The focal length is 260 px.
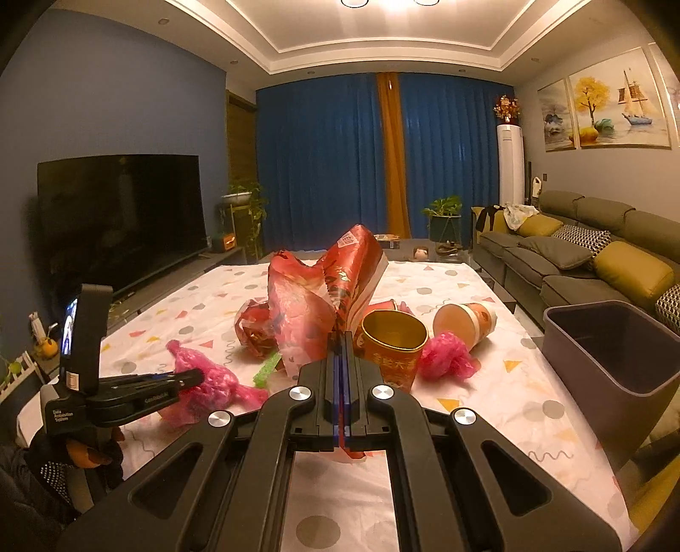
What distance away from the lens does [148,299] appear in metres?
1.220

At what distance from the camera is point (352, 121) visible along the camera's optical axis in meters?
2.922

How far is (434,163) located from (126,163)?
125.55 inches

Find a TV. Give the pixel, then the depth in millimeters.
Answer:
(119, 212), 1137 millimeters

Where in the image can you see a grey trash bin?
(612,344)

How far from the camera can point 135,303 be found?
1154 millimetres

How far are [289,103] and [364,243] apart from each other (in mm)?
3686

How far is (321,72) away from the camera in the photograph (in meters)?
2.605

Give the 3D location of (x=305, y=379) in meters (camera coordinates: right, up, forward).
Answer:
(-0.012, -0.038, 0.094)

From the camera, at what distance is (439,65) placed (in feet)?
7.338

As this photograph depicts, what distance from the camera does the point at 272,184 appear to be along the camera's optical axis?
334.3cm

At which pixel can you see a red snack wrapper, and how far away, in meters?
[323,293], 0.136 meters

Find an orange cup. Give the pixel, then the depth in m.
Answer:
[466, 323], 0.301 m

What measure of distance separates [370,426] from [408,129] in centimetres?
348.0

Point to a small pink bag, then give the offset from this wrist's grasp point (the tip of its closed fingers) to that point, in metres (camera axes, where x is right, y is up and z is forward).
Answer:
(446, 357), offset (0.123, -0.054, 0.144)

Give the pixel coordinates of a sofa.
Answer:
[595,259]

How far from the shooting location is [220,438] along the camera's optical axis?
5.8cm

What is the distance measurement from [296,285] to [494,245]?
2.358 metres

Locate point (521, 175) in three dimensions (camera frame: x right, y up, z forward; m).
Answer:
(2.245, 1.254, 2.469)

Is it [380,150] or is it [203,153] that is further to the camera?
[380,150]

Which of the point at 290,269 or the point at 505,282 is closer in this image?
the point at 290,269

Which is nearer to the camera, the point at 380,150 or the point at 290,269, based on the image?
the point at 290,269

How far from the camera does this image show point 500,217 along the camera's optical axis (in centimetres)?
232.6
